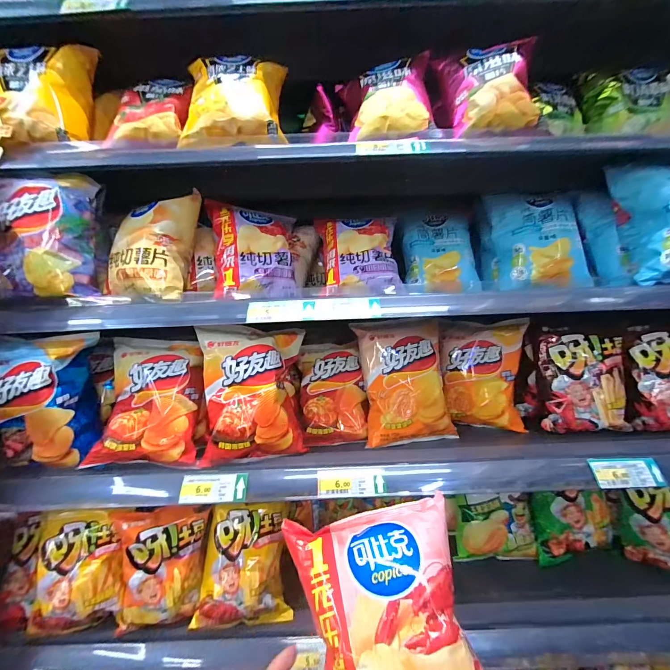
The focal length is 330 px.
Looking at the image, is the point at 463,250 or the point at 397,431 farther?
the point at 463,250

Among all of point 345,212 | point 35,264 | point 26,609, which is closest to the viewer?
point 35,264

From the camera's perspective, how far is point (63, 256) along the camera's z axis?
47.9 centimetres

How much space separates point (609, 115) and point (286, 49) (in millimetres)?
591

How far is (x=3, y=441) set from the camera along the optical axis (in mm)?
482

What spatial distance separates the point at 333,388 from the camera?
1.979 ft

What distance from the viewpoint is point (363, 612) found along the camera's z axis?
9.80 inches

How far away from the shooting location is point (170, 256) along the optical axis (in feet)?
1.687

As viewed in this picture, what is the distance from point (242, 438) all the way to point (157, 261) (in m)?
0.297

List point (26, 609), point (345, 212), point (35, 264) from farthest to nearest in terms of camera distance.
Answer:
point (345, 212)
point (26, 609)
point (35, 264)

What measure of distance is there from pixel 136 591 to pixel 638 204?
99.2 centimetres

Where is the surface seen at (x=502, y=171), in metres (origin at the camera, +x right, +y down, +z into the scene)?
(0.339, -0.332, 0.669)

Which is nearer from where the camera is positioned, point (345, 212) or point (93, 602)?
point (93, 602)

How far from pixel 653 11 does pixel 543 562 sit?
0.943m

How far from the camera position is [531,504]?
0.642 meters

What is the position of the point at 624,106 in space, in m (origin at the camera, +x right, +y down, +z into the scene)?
(0.513, -0.405, 0.585)

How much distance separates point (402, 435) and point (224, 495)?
0.289 metres

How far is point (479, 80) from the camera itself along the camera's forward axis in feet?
1.635

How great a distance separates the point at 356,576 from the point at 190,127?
1.969 feet

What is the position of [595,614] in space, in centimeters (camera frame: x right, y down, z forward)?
(51.2, 54.9, 64.9)

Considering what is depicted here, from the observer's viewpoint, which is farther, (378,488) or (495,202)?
(495,202)

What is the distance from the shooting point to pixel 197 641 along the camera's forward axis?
53.0cm

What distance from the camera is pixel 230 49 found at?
578mm
